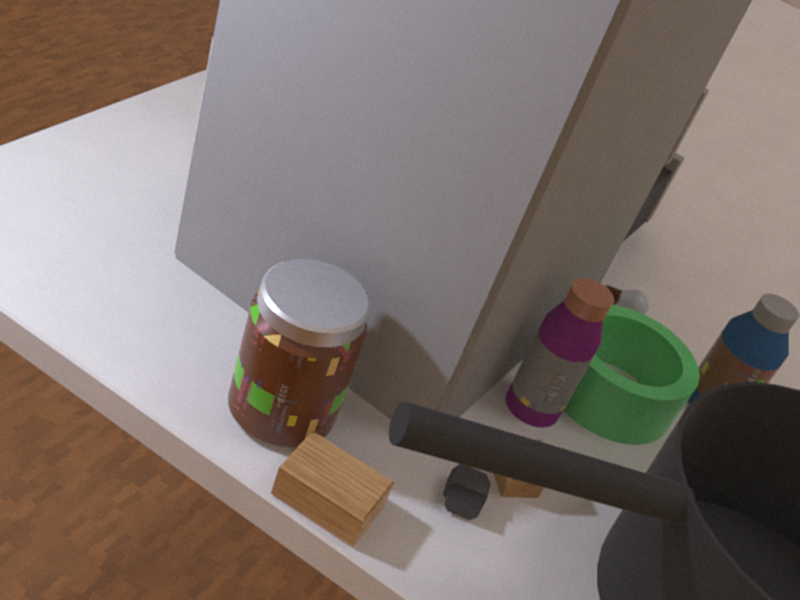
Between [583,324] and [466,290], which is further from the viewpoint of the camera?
[583,324]

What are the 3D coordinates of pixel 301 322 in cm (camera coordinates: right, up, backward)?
(-5.6, -1.3, -54.4)

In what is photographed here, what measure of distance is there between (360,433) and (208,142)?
221 millimetres

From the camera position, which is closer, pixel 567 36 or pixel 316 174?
pixel 567 36

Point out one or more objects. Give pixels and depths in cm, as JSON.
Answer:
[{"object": "jar", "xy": [298, 351], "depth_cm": 55.2}, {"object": "bulb", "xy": [630, 299], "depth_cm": 82.0}]

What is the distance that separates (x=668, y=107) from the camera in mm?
656

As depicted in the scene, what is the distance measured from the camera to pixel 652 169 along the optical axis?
0.74m

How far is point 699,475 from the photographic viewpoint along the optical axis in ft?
2.15

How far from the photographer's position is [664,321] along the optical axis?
844 millimetres

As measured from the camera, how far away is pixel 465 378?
621 millimetres

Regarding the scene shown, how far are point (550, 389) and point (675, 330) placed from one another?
0.727 feet

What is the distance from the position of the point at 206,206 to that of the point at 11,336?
0.16 meters

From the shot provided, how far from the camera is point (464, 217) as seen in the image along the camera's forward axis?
55.4 cm

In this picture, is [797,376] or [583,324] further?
[797,376]

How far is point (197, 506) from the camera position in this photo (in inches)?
55.20

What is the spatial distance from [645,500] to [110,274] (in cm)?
40.1

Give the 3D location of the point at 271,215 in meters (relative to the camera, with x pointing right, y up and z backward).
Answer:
(-0.086, 0.057, -0.643)

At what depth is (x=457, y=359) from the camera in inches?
23.56
